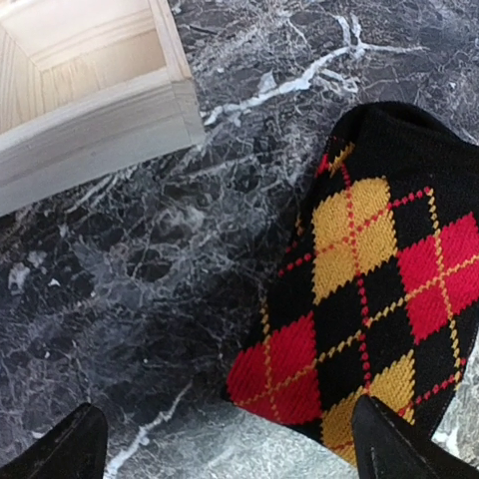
Relative to the argyle sock at 391,264, is a leftward gripper move in the camera view a move away from or toward it?
=> away from
With respect to the argyle sock at 391,264, does a leftward slide of the gripper in the camera image move it toward it or away from it?
=> away from it
